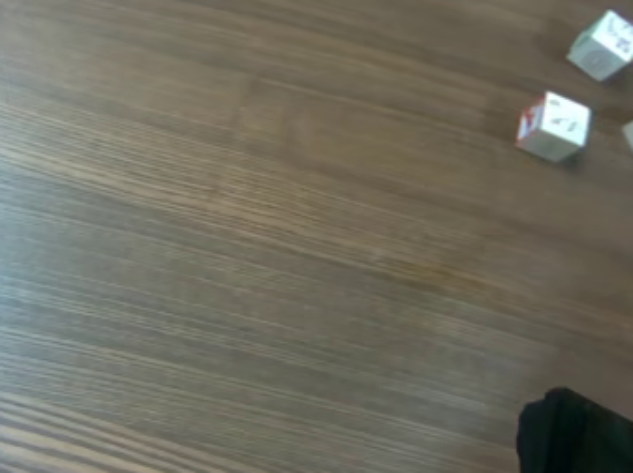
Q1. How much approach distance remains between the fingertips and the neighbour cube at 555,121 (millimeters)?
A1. 300 millimeters.

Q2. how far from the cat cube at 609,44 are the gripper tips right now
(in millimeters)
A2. 427 millimeters.

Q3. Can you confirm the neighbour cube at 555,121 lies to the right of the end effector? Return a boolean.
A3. True

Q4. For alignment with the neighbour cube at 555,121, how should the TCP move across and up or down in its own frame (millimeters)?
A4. Right by 196 millimeters, down by 49 millimeters.

